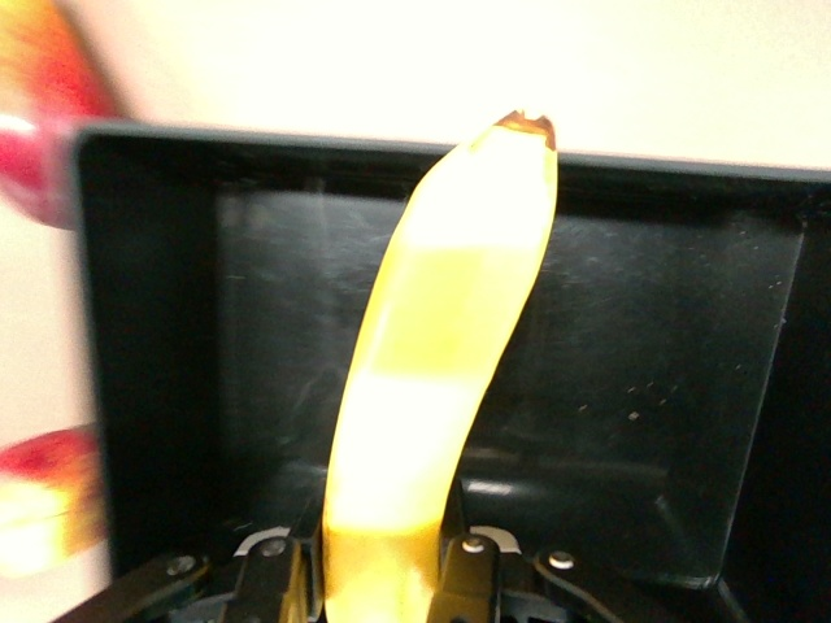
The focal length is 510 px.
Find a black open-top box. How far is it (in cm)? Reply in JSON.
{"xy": [668, 357], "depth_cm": 27.0}
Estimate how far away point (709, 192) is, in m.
0.207
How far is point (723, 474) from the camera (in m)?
0.283
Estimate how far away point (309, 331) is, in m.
0.284
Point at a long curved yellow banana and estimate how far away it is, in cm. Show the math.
Location: (460, 266)
Opposite edges: (357, 344), (487, 386)
Size in the image = sqrt((487 - 357)^2 + (386 - 344)^2) = 137 px
True size: about 3.1 cm
Distance from the camera = focal length * true size / size in the image = 510 * 3.1 / 137 = 11.5 cm
